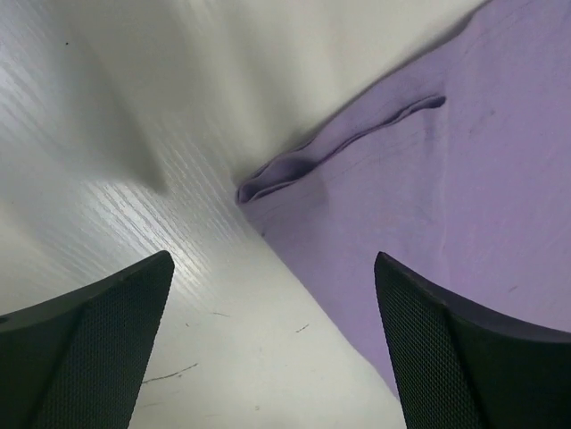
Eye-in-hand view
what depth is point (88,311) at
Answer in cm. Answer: 8.7
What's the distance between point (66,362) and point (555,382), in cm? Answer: 9.4
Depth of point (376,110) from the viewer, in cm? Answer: 17.2
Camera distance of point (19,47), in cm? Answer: 11.0
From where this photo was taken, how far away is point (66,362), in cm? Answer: 7.8
